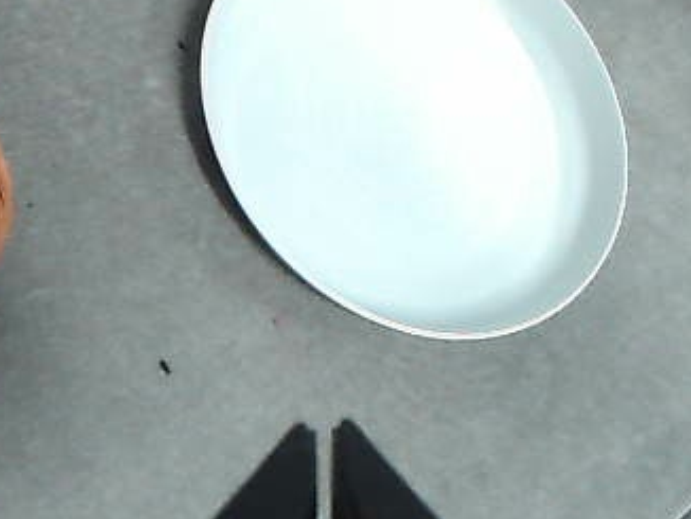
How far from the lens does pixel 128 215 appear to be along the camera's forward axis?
0.336m

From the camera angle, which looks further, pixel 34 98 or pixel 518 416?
pixel 518 416

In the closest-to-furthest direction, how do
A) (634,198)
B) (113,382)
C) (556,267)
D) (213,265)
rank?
(113,382) → (213,265) → (556,267) → (634,198)

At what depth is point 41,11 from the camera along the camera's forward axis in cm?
34.5

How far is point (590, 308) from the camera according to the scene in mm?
403

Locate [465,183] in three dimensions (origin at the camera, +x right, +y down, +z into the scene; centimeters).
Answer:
(4.9, -3.1, 39.3)

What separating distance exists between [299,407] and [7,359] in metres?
0.100

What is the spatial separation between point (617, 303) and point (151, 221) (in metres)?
0.199

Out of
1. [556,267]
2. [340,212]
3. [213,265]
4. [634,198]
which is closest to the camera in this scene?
[213,265]

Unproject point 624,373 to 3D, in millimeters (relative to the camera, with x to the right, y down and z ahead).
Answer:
(114, 47, 400)

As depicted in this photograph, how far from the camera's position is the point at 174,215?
0.342 meters

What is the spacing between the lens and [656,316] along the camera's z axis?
1.362 ft

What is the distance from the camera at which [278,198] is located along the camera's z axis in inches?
14.01

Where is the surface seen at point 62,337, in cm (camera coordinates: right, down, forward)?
(-9.3, 2.6, 31.5)

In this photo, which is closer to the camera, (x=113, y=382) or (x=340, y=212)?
(x=113, y=382)

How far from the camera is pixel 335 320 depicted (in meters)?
0.356

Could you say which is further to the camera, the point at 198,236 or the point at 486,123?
the point at 486,123

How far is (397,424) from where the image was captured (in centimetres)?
35.3

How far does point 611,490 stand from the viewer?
0.381m

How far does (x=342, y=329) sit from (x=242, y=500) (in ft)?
0.838

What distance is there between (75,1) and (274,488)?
0.291 meters

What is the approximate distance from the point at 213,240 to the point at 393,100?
0.100 meters

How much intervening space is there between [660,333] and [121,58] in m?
0.248
